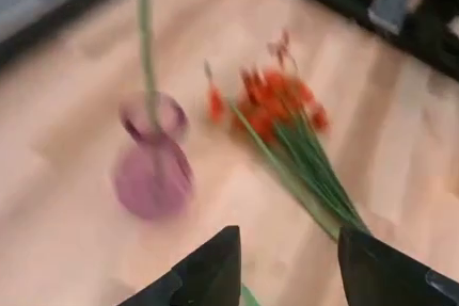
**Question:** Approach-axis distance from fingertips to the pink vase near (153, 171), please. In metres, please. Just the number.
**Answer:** 0.13

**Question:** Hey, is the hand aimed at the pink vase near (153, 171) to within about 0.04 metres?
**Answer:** No.

